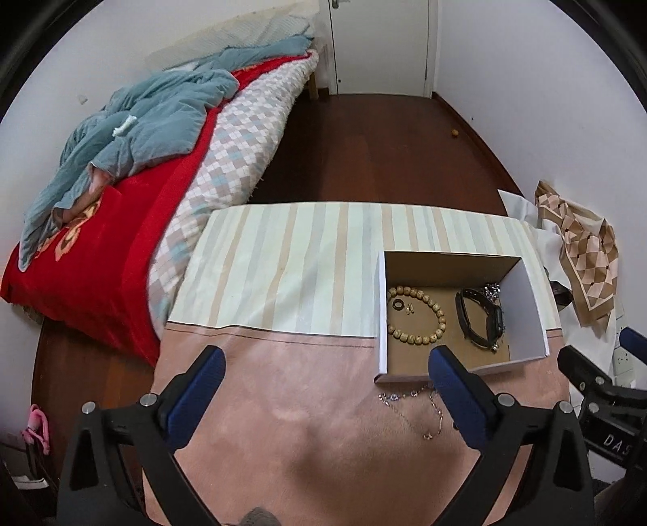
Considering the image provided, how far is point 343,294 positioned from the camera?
0.299 meters

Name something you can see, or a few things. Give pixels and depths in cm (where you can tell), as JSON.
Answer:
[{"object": "small dark ring", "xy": [398, 305]}, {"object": "bed", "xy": [134, 202], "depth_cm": 36.8}, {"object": "black watch", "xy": [485, 319], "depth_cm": 26.0}, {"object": "table", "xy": [282, 263], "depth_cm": 33.1}, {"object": "thin gold necklace", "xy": [409, 409]}, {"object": "wooden bead bracelet", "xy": [420, 338]}]

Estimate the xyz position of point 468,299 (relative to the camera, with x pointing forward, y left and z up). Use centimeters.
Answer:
(27.6, -18.1, -3.2)

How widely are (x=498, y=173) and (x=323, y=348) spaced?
1410mm

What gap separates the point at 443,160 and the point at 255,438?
1.450m

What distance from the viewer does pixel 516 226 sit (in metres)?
0.334

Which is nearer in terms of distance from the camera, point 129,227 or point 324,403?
point 324,403

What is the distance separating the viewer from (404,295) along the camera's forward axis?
289 mm

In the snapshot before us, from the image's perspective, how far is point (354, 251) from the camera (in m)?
0.331

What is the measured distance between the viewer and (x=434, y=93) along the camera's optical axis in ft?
5.439

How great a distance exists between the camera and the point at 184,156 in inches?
17.51

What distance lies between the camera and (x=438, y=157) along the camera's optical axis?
1.178 metres

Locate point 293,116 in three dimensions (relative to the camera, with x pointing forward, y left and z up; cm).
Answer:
(157.1, 23.5, 117.9)

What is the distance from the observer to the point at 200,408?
76 millimetres

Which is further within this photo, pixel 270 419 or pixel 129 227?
pixel 129 227

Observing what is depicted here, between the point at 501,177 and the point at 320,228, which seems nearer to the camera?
the point at 320,228

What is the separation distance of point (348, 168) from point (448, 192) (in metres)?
0.501

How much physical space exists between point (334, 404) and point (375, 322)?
10.4 cm
